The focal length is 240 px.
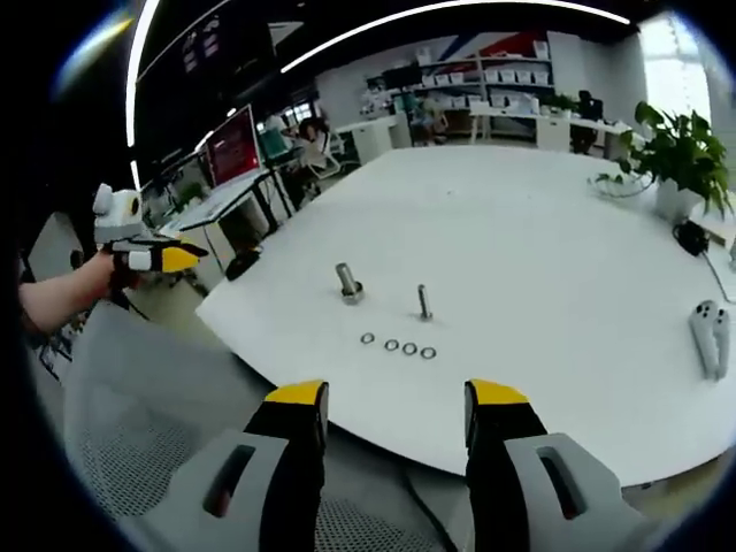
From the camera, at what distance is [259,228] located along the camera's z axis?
2195 millimetres

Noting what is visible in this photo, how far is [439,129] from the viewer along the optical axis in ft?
13.261

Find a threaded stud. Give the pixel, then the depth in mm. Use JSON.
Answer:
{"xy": [423, 303], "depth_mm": 305}

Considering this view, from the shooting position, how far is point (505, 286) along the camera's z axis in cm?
33.3

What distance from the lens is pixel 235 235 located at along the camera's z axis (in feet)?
6.535

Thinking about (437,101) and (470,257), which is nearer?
(470,257)

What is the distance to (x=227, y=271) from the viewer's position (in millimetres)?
547

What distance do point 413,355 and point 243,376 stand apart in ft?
0.897

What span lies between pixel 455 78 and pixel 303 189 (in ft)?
13.526

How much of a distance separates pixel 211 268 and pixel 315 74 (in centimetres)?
545.4

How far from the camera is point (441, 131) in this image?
409.4 centimetres

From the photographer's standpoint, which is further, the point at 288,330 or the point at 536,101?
the point at 536,101

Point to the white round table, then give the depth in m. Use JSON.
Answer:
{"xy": [553, 265], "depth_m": 0.338}

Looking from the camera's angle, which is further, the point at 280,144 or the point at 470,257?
the point at 280,144

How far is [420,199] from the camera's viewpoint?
0.619 meters

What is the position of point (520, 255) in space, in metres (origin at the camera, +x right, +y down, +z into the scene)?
(0.228, -0.034, 0.374)

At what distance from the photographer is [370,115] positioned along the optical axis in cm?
455.4

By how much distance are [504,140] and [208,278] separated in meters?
4.870

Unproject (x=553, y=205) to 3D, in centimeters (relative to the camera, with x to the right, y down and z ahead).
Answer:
(40.1, -17.0, 47.0)

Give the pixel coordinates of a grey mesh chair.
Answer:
(138,427)

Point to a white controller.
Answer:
(707, 337)
